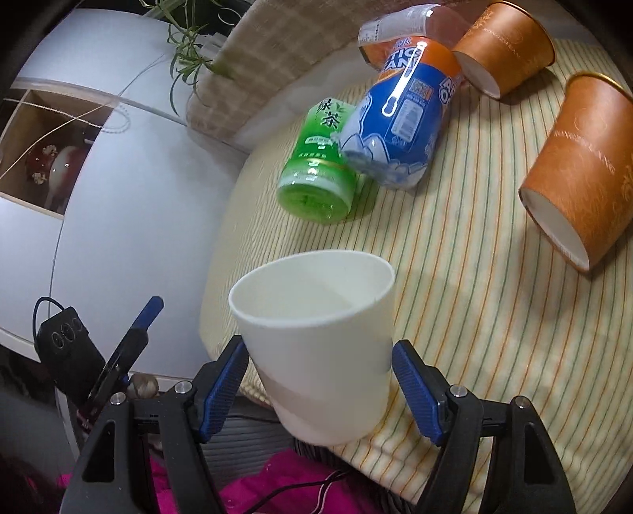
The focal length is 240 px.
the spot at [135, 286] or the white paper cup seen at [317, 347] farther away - The spot at [135, 286]
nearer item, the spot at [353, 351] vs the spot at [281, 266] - The spot at [353, 351]
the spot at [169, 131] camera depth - 16.9 in
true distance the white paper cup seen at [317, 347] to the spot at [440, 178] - 5.9 in
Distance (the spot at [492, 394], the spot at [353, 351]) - 3.5 in
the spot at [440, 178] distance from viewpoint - 6.0 in
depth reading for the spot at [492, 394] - 3.7 in
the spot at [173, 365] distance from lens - 20.3 in
